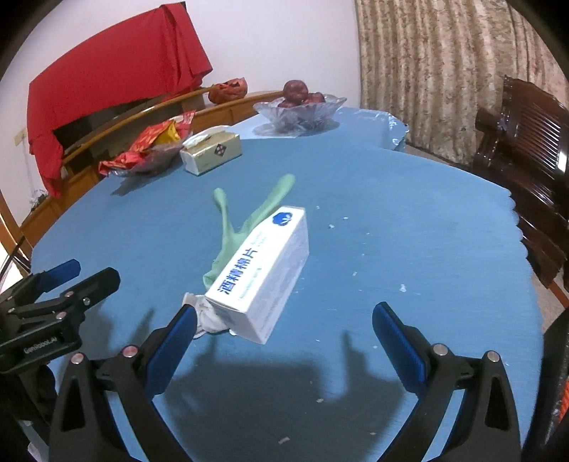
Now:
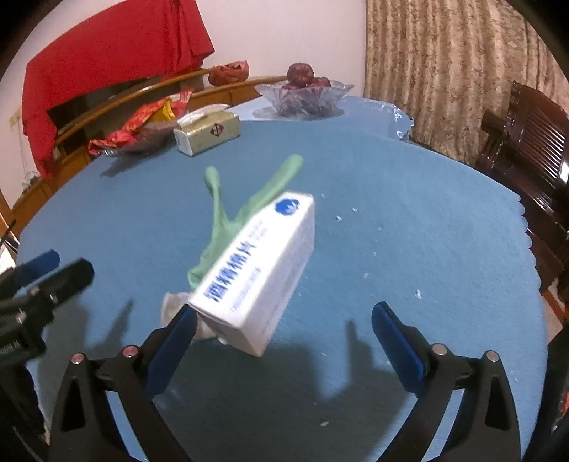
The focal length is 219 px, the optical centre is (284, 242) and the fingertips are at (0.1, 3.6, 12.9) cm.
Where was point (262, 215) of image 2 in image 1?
[262, 227]
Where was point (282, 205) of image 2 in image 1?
[278, 218]
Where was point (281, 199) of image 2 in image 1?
[277, 213]
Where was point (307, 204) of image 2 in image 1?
[299, 216]
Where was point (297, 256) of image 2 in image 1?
[292, 259]
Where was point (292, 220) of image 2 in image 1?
[286, 230]
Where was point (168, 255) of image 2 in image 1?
[183, 264]
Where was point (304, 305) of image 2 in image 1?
[302, 301]
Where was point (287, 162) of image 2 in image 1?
[281, 182]
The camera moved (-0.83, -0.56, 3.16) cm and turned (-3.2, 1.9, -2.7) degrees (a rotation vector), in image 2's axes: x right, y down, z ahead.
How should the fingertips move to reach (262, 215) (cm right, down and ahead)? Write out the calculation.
In image 1: (262, 227)
Lens distortion: small
Corrected for the turn = (262, 227) rotated by (3.2, -1.9, 2.7) degrees = (256, 213)
Shift in x = 256 - 262 = -6 px, too small to triangulate
Depth ≈ 13.9 cm
Right of the camera = (x - centre x) · depth / focal length = (262 - 284) · 13.9 / 219 = -1.4 cm
Down from the camera = (y - centre y) · depth / focal length = (215 - 242) · 13.9 / 219 = -1.7 cm
Offset = (right, down, depth) - fingertips = (-1.4, -1.7, 13.9) - (0.1, 3.6, 12.9) = (-1.5, -5.3, 1.0) cm
Between the fingers? no
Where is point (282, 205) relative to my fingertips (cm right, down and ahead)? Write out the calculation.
In image 1: (278, 218)
Lens distortion: small
Corrected for the turn = (278, 218) rotated by (3.2, -1.9, 2.7) degrees = (272, 205)
Shift in x = 272 - 282 = -10 px
Pixels from centre = 272 - 284 = -12 px
Depth = (focal length · move right - pixels from centre · move ahead) / shift = (219 · (-0.83) - (-12) · 3.16) / (-10) = (-181.77 - (-37.92)) / (-10) = -143.85 / (-10) = 14.4 cm
Right of the camera = (x - centre x) · depth / focal length = (282 - 284) · 14.4 / 219 = -0.1 cm
Down from the camera = (y - centre y) · depth / focal length = (205 - 242) · 14.4 / 219 = -2.4 cm
Offset = (right, down, depth) - fingertips = (-0.1, -2.4, 14.4) - (0.1, 3.6, 12.9) = (-0.2, -6.0, 1.5) cm
Between the fingers? no
